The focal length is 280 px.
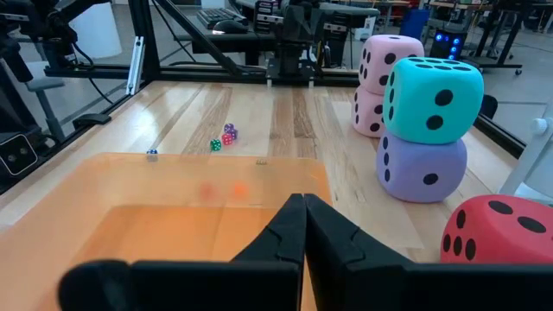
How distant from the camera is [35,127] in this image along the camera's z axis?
40.5cm

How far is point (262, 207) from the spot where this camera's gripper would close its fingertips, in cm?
23.4

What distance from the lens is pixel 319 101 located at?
0.643m

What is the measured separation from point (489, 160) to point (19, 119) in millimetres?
705

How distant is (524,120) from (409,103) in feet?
11.129

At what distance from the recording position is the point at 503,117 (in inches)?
110.78

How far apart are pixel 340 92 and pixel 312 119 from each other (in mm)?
194

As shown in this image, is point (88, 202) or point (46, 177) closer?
point (88, 202)

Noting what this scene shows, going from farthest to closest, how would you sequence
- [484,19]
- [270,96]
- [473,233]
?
1. [484,19]
2. [270,96]
3. [473,233]

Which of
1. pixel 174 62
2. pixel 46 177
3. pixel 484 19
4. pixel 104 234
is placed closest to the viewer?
pixel 104 234

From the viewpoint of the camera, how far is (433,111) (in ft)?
0.953

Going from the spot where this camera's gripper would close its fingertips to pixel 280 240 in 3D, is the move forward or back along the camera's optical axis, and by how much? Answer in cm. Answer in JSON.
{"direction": "back", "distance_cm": 4.2}

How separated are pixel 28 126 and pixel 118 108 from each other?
194mm

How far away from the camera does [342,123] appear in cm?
55.0

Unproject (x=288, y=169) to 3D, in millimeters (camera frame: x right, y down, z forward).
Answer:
(13, 15, 330)

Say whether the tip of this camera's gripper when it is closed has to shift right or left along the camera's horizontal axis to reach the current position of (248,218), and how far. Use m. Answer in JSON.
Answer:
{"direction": "left", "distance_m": 0.043}

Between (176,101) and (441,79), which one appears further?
(176,101)

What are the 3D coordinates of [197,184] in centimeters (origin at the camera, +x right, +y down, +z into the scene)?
(-9.7, 3.3, 34.3)

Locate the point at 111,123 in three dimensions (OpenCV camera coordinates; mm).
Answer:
(-309, -64, 520)

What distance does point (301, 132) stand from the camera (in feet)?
1.672

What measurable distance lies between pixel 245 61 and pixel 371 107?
67.6 centimetres

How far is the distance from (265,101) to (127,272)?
615 millimetres

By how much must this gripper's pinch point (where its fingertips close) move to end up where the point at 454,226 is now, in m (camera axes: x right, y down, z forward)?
(0.150, 0.045, 0.145)

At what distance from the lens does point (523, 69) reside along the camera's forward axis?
4336 millimetres

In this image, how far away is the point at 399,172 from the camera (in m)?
0.336

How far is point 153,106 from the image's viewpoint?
23.24 inches

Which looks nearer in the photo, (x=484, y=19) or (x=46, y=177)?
(x=46, y=177)
